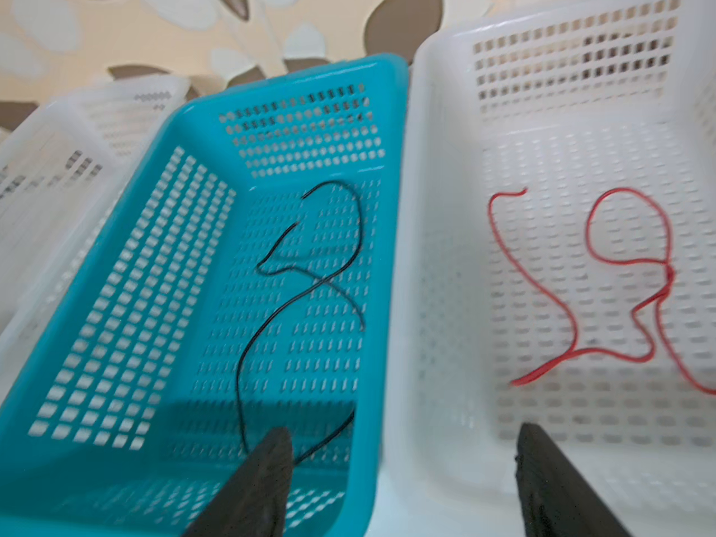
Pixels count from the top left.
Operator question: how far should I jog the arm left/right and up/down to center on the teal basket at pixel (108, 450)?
22.8 centimetres left / 18.3 centimetres down
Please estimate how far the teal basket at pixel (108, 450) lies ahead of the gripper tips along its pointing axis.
12.7 centimetres
